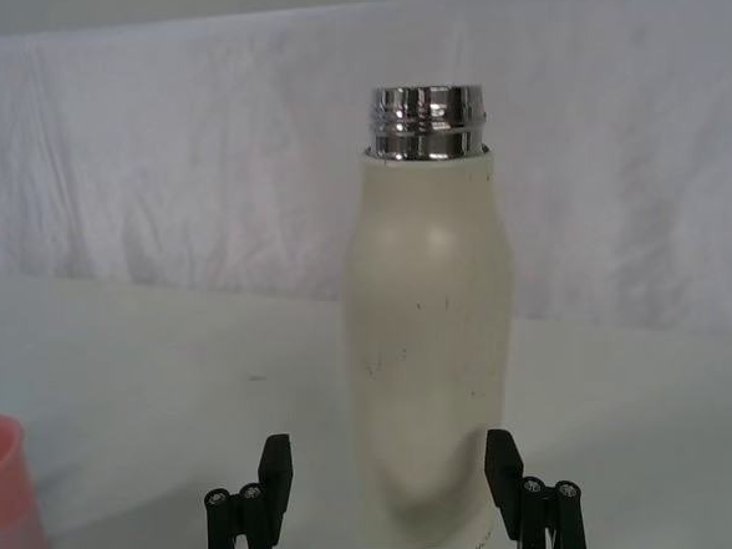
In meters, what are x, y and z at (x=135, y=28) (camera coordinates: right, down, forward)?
(-0.272, -0.291, 0.585)

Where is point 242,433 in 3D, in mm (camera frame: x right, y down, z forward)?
(-89, 115, 349)

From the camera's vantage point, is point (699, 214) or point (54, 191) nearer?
point (699, 214)

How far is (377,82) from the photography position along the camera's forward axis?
52.3 centimetres

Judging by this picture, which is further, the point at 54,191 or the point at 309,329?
the point at 54,191

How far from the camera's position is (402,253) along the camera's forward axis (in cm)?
16.1

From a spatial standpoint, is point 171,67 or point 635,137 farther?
point 171,67

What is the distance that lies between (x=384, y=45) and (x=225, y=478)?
1.420ft

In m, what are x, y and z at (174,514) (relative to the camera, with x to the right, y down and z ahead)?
(-0.112, 0.141, 0.283)

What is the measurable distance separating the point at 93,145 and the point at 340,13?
370 mm

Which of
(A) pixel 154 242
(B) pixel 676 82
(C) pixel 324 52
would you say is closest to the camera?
(B) pixel 676 82

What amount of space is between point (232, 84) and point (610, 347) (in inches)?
19.39

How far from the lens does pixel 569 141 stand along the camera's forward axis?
0.49m

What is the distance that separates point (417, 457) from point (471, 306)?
0.213 feet

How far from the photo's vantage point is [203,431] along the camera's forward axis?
13.94 inches

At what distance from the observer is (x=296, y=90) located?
0.55 meters

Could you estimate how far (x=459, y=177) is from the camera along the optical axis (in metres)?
0.16

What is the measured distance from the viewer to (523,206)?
0.53m

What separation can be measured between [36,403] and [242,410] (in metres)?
0.17

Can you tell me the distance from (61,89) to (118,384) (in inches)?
17.02

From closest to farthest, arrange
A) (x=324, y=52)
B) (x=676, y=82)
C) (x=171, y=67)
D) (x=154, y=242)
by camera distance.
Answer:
(x=676, y=82) → (x=324, y=52) → (x=171, y=67) → (x=154, y=242)

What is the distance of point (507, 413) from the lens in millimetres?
363

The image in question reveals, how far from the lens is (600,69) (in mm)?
465
